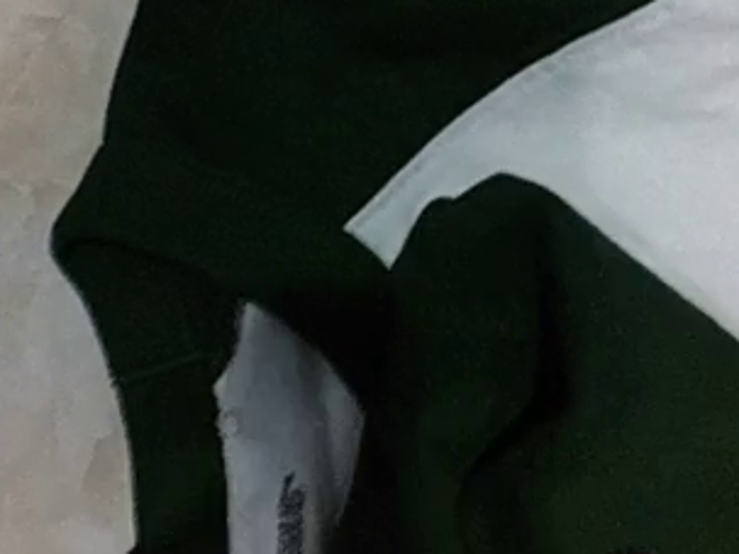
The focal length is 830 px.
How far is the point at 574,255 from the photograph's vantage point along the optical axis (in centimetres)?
18.1

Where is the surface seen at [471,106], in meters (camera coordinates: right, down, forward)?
(0.024, -0.040, 0.191)

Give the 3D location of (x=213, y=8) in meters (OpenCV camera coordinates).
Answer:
(-0.036, -0.061, 0.182)

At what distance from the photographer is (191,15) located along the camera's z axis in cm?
18.2

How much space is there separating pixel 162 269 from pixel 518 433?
89 mm

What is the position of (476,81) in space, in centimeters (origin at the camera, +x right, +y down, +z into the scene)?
(2.5, -4.6, 19.0)

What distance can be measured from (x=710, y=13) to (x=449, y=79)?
6.4cm

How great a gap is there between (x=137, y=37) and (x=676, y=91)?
0.130 meters

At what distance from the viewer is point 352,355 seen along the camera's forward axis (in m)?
0.189

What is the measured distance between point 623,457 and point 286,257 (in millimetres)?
88

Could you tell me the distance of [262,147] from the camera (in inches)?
7.38

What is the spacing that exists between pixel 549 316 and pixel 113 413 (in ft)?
0.347

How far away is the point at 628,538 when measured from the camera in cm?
17.2

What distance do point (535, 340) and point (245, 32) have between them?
0.314 ft

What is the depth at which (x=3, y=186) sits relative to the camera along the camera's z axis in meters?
0.197

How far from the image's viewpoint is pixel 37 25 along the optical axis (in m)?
0.198

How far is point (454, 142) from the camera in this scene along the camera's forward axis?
0.630ft

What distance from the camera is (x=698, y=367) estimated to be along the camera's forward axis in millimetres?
180
